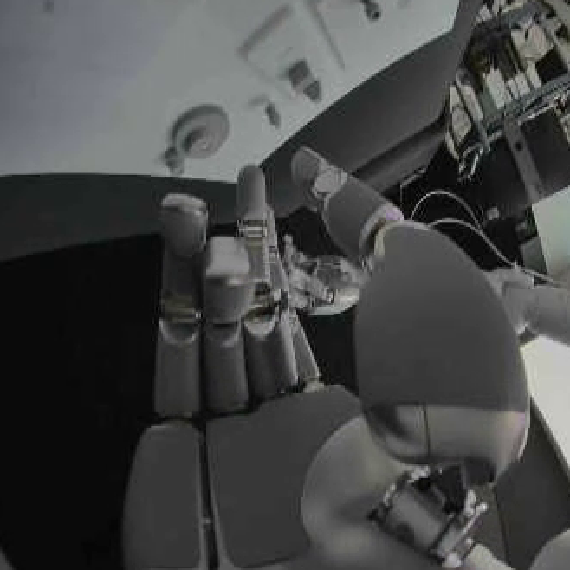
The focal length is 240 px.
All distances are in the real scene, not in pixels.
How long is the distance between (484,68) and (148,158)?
1.473m

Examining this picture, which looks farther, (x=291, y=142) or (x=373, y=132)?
(x=373, y=132)

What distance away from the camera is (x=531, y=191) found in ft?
2.215

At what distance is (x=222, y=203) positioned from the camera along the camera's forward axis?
0.465m

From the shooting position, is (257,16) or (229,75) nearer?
(257,16)

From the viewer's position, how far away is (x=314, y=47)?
6.99 inches

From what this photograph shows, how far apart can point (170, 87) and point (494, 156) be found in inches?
53.60

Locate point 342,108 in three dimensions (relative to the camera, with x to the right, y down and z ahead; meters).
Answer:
(0.084, -0.221, 0.315)

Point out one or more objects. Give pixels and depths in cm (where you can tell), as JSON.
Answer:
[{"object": "board", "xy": [54, 32]}, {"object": "gear", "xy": [200, 127], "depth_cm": 20.2}]

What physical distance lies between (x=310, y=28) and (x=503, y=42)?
4.341 feet

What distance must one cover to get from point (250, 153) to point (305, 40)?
0.174 metres

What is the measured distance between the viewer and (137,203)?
29.5cm

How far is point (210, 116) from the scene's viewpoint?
0.198 meters

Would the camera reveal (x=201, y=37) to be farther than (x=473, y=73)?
No

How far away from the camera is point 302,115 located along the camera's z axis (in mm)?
289

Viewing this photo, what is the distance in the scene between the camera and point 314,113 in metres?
0.298

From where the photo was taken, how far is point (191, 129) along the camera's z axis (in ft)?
0.654

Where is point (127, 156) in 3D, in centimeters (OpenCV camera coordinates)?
(-16.5, -9.7, 19.8)
